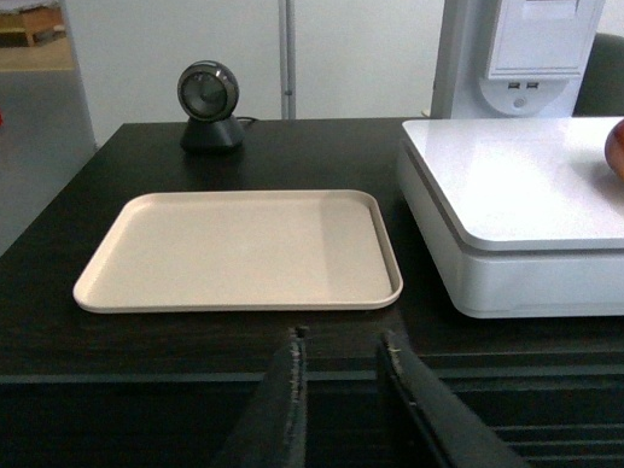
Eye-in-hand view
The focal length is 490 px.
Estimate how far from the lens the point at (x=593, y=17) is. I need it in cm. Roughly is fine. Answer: 59 centimeters from the camera.
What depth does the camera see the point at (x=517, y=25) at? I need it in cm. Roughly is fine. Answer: It's 59 centimeters away.
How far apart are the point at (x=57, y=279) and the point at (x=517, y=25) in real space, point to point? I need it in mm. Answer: I get 590 millimeters.
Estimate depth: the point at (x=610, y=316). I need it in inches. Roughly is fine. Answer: Roughly 16 inches.
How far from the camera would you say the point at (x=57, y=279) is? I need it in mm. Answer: Approximately 472 millimeters.
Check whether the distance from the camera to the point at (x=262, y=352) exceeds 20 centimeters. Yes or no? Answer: Yes
